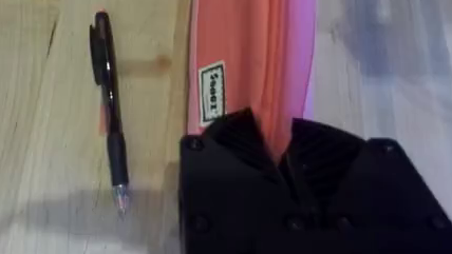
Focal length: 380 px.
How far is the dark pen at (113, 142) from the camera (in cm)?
26.8
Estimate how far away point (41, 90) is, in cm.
27.1
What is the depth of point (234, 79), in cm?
19.6
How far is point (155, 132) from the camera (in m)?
0.263
